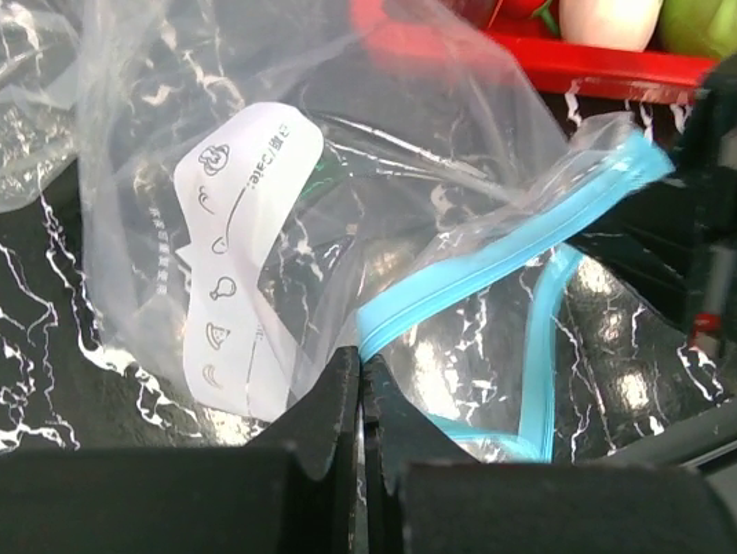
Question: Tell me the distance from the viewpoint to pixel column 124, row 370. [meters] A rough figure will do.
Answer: Around 0.31 meters

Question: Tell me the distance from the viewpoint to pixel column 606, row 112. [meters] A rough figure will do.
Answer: Around 0.34 meters

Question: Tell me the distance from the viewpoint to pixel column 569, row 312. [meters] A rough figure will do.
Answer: Around 0.34 meters

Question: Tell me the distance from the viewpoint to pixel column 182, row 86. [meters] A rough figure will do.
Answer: Around 0.31 meters

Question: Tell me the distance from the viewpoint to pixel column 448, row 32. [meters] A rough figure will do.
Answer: Around 0.27 meters

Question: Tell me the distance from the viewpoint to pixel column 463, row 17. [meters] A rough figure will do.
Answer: Around 0.26 meters

